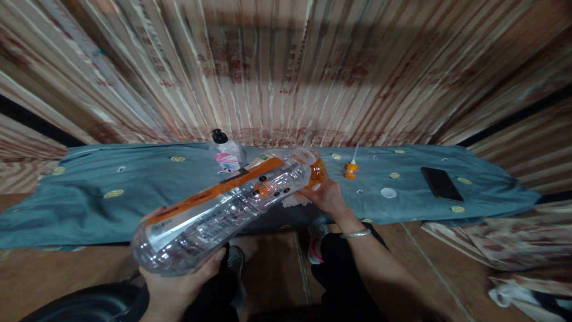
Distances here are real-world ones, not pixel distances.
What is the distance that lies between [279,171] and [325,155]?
431mm

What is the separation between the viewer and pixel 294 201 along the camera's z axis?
40.5 cm

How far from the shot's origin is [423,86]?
0.882 m

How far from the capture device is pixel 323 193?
30.0cm

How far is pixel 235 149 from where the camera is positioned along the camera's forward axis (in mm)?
399

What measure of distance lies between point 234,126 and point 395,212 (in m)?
0.967

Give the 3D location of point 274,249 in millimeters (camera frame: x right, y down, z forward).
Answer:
(-54, 548, 666)

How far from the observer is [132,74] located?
2.060 feet

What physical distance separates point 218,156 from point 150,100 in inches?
30.42

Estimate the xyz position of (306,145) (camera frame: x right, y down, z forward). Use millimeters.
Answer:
(159, -166, 1164)

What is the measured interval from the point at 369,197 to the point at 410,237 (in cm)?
68.4

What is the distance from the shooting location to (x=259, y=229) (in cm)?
34.8

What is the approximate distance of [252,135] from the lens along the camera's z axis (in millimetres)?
1056

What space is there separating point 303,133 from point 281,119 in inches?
8.75

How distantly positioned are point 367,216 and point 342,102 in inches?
32.84

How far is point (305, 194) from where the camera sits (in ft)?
1.038

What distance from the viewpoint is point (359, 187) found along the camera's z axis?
47.8 cm

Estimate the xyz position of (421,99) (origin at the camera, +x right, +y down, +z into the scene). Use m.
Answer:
(0.819, -0.491, 0.951)
